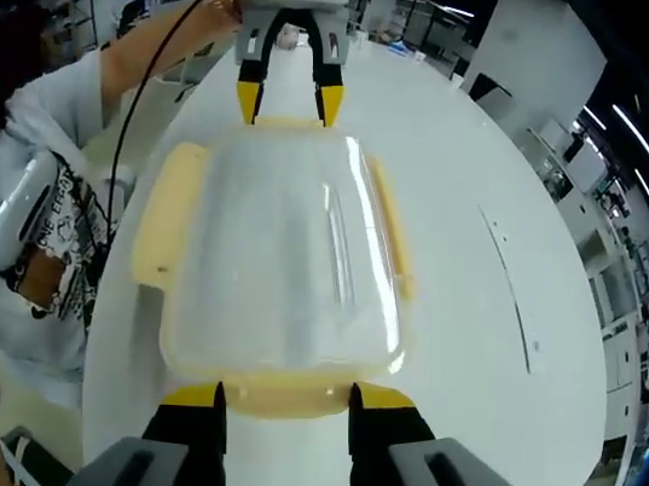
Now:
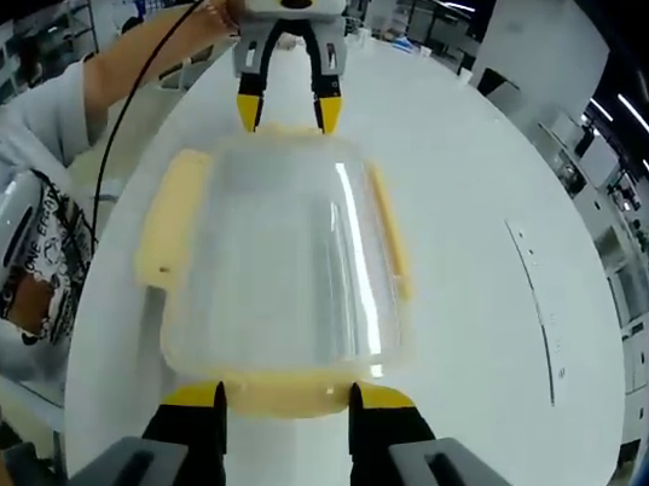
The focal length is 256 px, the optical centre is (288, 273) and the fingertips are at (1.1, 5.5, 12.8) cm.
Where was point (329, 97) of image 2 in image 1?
[330, 85]
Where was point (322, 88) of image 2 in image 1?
[323, 77]
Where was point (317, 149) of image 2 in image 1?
[317, 141]
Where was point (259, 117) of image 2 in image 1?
[258, 107]
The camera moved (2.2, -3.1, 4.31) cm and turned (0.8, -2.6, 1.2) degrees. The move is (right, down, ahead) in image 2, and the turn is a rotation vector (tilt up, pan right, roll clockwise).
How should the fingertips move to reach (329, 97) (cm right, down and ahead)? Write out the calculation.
In image 1: (330, 85)
Lens distortion: too large to triangulate
Estimated depth: about 18.6 cm
Right of the camera: about 3.6 cm
Down from the camera: about -15.7 cm
Offset = (right, down, depth) - fingertips = (3.6, -15.7, 18.6) - (1.1, 5.5, 12.8) = (2.5, -21.2, 5.8) cm
If I closed now, would that point be between the fingertips? no
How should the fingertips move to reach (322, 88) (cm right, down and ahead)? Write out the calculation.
In image 1: (323, 77)
Lens distortion: too large to triangulate
Estimated depth: about 18.1 cm
Right of the camera: about 2.9 cm
Down from the camera: about -16.3 cm
Offset = (right, down, depth) - fingertips = (2.9, -16.3, 18.1) - (1.1, 5.5, 12.8) = (1.8, -21.8, 5.3) cm
If I closed now, would that point be between the fingertips? no
